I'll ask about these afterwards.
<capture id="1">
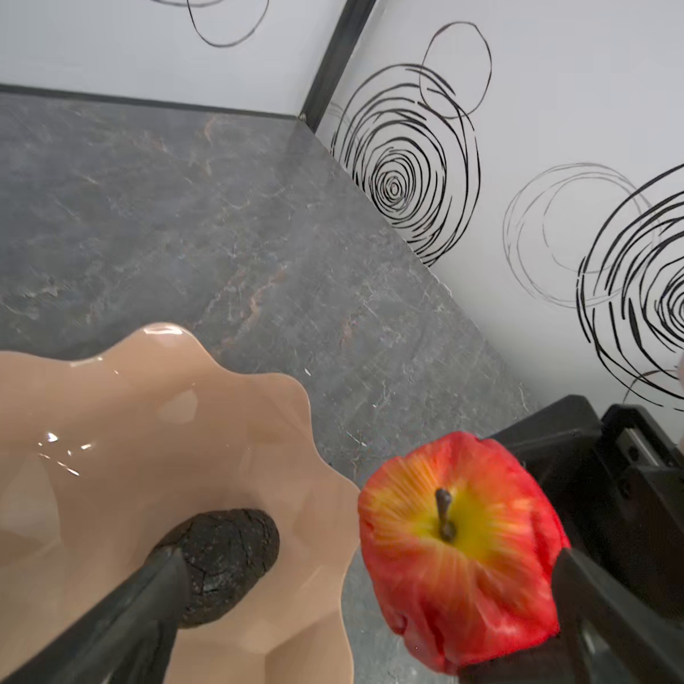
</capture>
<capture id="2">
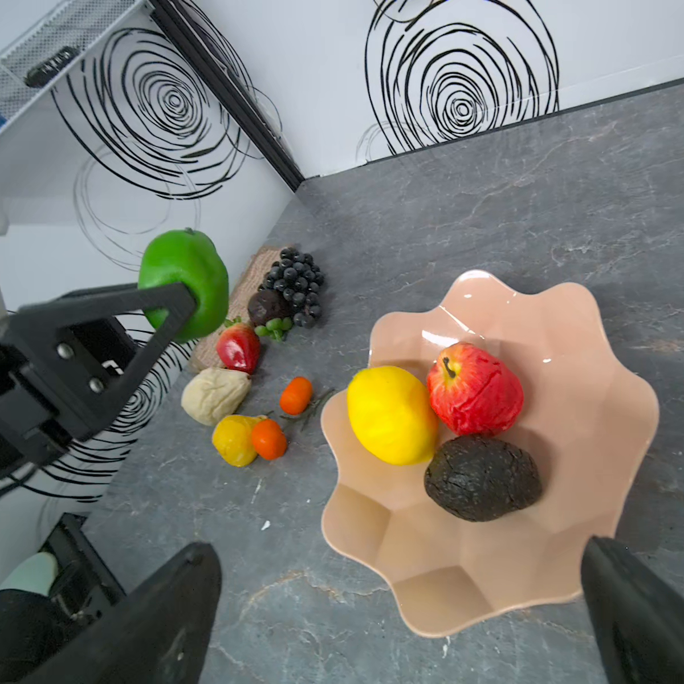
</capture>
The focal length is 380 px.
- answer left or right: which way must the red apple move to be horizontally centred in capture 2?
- left
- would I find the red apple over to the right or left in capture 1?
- right
